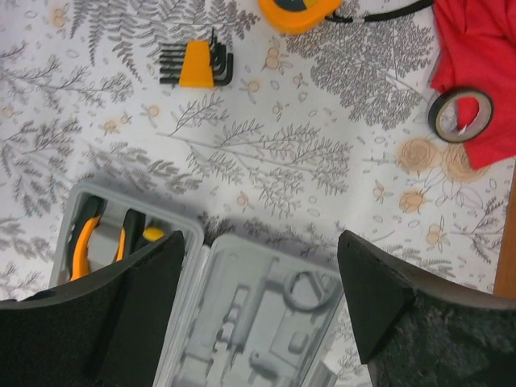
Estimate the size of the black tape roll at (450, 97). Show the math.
Physical size ≈ 4.2 cm
Edge pixels: (461, 88), (461, 142)
Size in pixels = 142 - 88 = 54 px
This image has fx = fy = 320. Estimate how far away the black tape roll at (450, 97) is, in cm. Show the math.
Distance from the camera = focal length · physical size / size in pixels = 320 · 4.2 / 54 = 24.9 cm
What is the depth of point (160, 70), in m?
0.259
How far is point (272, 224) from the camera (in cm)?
28.1
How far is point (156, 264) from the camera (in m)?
0.112
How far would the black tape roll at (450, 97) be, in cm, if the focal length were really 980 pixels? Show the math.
Distance from the camera = focal length · physical size / size in pixels = 980 · 4.2 / 54 = 76.2 cm
